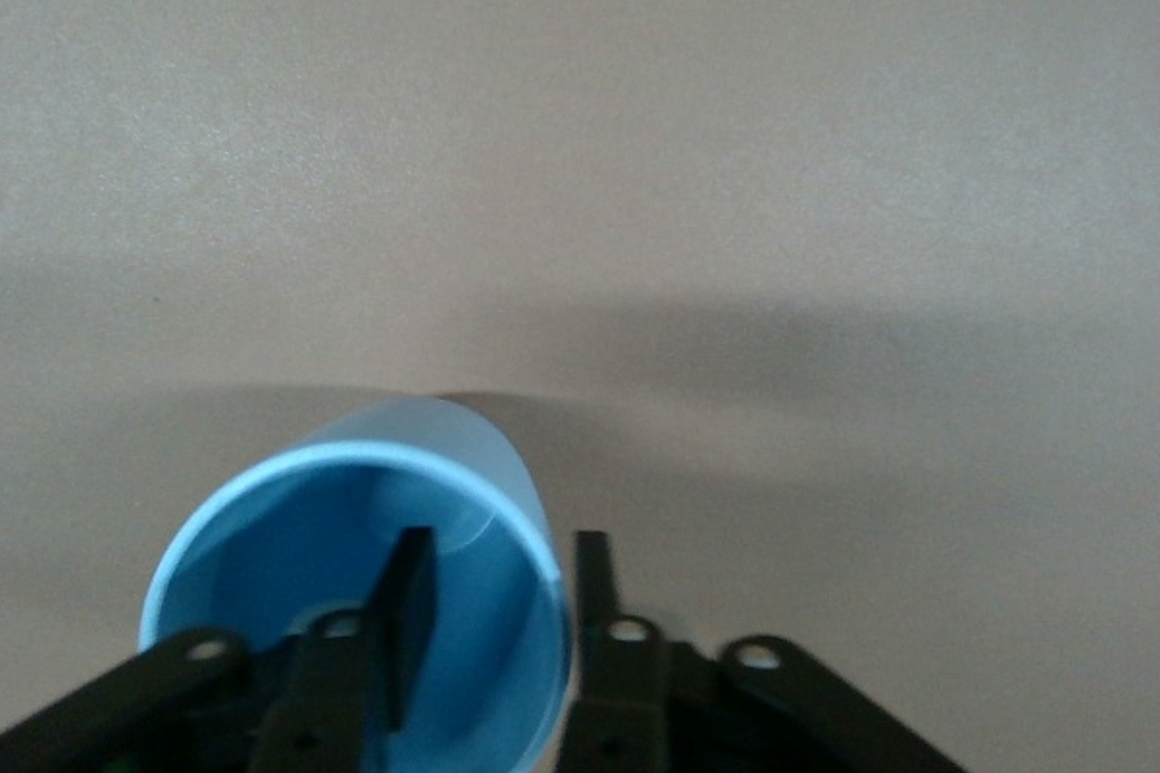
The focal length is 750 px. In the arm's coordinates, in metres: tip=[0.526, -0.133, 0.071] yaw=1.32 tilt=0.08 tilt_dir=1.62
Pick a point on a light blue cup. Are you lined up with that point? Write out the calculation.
Light blue cup: at (289, 543)
Where the gripper would land: (500, 511)
Offset right in the image ≈ -0.054 m
Offset up in the image ≈ 0.006 m, ignoring height (the point only appears below the landing spot because of the viewpoint)
Image right, in the arm's axes = (cos(yaw), sin(yaw)) = (cos(1.32), sin(1.32)) = (0.248, 0.969)
Image up, in the arm's axes = (-sin(yaw), cos(yaw)) = (-0.969, 0.248)
Move = offset right · image right + offset up · image up = -0.054 · (0.248, 0.969) + 0.006 · (-0.969, 0.248) = (-0.019, -0.051) m
Goal = tip + move = (0.526, -0.133) + (-0.019, -0.051) = (0.507, -0.184) m
Length of the move = √((-0.019)² + (-0.051)²) = 0.054 m
Lined up (within 0.02 m)? 0.054 ≥ 0.02, so no
